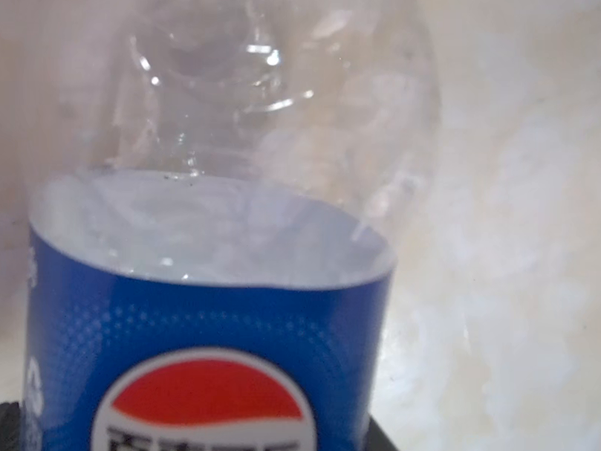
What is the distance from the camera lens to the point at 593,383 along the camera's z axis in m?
0.173

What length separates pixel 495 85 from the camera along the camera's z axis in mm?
131

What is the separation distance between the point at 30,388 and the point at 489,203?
4.52 inches

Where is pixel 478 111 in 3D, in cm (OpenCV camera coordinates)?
(4.0, -2.7, 13.2)

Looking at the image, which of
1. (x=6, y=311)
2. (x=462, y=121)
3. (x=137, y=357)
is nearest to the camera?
(x=137, y=357)

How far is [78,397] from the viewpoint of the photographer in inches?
2.38

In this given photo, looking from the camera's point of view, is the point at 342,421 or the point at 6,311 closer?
the point at 342,421

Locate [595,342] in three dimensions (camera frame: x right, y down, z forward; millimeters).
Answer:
(76, 28, 169)

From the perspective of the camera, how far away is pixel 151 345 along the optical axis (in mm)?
59

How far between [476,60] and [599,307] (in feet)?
0.252

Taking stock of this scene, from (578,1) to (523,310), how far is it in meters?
0.074

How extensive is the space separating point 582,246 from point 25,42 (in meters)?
0.147

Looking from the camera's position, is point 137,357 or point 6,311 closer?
point 137,357

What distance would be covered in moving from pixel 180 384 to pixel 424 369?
10.1 cm

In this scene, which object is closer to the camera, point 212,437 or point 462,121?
point 212,437

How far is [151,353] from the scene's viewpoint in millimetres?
59

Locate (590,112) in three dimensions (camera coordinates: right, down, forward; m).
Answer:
(0.069, -0.028, 0.144)

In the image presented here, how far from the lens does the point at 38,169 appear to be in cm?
9.4

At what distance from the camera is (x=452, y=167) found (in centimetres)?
13.4

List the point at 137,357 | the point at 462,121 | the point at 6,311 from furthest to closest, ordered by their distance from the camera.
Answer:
the point at 462,121, the point at 6,311, the point at 137,357

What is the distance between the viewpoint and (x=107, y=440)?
6.1 cm

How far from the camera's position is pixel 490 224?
0.470 feet

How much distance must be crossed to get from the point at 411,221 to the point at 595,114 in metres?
0.053
